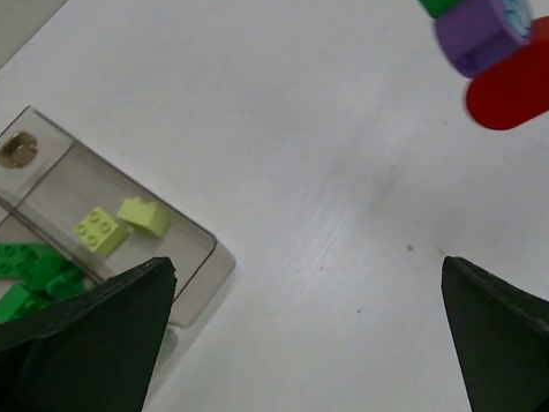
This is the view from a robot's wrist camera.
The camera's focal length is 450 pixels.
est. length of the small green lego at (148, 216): 1.7 in
